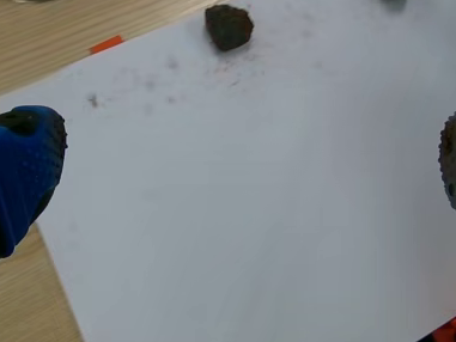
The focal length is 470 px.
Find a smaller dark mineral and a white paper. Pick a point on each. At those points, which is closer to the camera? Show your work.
Smaller dark mineral: at (229, 25), depth ≈ 26.2 cm
White paper: at (256, 238), depth ≈ 23.7 cm
Depths: 23.7 < 26.2
Closer: white paper
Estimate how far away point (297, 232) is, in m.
0.239
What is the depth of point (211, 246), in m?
0.235
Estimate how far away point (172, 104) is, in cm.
25.9
